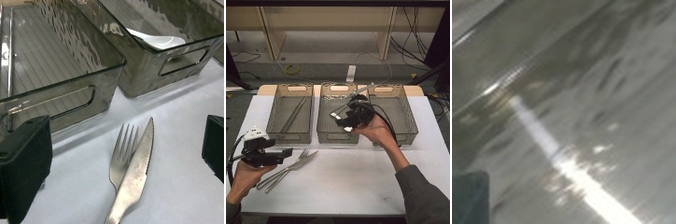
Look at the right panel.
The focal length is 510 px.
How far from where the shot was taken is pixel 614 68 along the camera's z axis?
27.8cm

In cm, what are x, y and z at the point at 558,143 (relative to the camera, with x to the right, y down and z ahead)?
(-0.3, 1.7, 26.3)

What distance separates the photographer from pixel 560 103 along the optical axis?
0.902 feet

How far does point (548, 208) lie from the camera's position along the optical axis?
24.5 centimetres

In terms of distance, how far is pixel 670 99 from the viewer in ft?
0.88

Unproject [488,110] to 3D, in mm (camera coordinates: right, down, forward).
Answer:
(-39, 0, 265)

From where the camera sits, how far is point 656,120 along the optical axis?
0.865 ft

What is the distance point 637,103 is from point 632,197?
5.4 centimetres

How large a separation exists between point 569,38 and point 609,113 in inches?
2.10

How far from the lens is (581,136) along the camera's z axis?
10.39 inches

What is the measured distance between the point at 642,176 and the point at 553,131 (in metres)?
0.05

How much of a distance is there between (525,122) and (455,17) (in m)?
0.09

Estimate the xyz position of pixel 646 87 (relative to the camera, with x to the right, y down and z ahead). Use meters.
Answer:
(0.044, -0.012, 0.276)

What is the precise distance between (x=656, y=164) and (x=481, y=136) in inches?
3.63

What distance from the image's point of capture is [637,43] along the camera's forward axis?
28.0 centimetres

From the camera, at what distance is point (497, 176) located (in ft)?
0.85

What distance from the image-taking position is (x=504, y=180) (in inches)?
10.08
